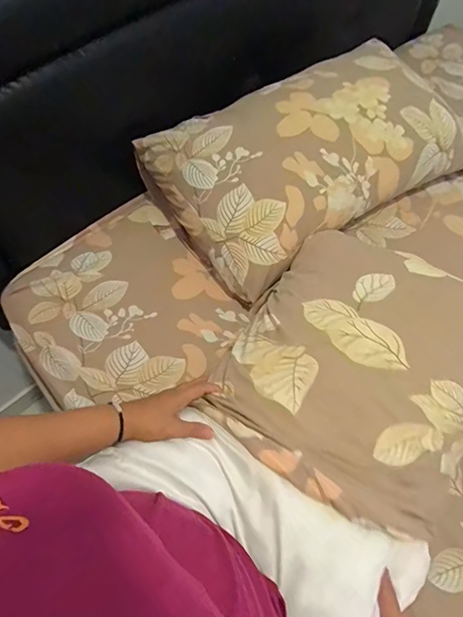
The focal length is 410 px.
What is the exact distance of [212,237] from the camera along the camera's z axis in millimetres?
775

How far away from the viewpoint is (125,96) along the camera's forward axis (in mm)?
872

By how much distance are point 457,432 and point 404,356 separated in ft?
0.38

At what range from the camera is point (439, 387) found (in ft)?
1.76

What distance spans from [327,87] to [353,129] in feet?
0.40

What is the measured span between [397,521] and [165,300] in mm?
545

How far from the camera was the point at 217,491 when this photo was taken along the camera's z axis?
17.96 inches

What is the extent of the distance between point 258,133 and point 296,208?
167 millimetres

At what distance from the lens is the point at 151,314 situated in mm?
802

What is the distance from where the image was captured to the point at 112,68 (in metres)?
0.79

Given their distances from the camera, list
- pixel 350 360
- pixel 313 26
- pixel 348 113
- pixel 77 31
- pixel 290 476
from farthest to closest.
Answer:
pixel 313 26, pixel 348 113, pixel 77 31, pixel 350 360, pixel 290 476

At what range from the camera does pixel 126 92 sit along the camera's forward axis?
864mm

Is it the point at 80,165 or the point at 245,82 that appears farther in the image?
the point at 245,82

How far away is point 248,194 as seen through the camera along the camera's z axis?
756mm

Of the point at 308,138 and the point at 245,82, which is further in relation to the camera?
the point at 245,82

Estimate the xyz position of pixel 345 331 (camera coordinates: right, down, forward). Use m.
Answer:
(0.160, 0.032, 0.577)

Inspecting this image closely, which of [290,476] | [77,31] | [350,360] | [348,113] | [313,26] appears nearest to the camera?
[290,476]

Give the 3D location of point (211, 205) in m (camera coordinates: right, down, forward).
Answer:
(-0.038, -0.194, 0.775)

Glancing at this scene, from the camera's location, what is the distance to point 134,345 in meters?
0.77

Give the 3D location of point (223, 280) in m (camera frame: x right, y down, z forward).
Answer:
(-0.015, -0.055, 0.802)

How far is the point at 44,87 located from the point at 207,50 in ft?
1.31

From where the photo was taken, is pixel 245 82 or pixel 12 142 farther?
pixel 245 82

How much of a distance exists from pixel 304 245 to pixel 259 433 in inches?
15.92
